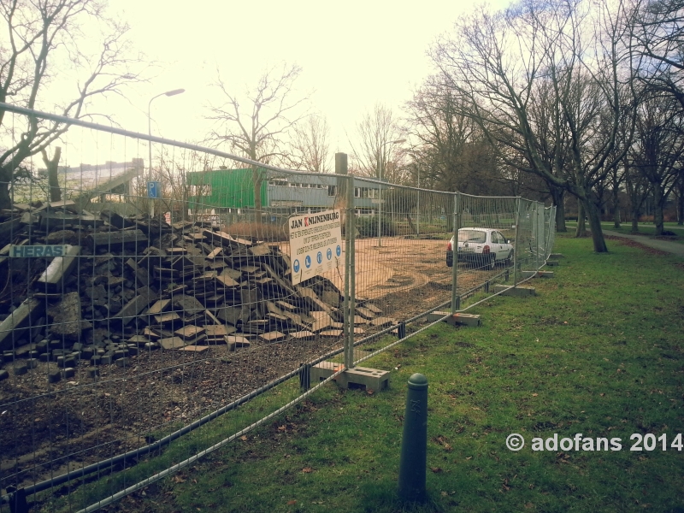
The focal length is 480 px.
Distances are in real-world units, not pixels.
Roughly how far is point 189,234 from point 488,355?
4432mm

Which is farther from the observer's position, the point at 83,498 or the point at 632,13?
the point at 632,13

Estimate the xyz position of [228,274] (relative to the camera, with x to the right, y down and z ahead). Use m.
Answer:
(-1.00, 0.16, 4.27)

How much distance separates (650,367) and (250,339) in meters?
4.93

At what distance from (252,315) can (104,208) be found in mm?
1800

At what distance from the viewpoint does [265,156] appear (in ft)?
101

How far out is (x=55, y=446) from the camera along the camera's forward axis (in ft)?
11.4

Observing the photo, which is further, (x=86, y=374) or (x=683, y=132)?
(x=683, y=132)

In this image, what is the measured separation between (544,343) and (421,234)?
2.41 meters

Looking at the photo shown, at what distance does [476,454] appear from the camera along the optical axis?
381cm

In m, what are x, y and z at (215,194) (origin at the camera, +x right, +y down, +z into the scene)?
(-0.98, -0.48, 3.75)

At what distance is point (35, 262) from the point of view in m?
3.21

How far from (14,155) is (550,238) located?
63.7 ft

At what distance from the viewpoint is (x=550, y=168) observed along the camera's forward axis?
2947 centimetres

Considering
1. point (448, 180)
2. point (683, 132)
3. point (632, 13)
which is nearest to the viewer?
point (632, 13)

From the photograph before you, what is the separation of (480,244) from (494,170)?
28020 millimetres

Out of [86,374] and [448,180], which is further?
[448,180]

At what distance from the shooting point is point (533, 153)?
22.3 metres

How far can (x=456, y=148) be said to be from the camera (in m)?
36.5

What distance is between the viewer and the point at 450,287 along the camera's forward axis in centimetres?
837

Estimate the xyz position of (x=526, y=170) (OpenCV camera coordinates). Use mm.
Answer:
(8859, -4132, 23250)

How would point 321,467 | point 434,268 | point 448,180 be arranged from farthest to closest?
1. point 448,180
2. point 434,268
3. point 321,467

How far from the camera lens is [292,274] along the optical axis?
430cm
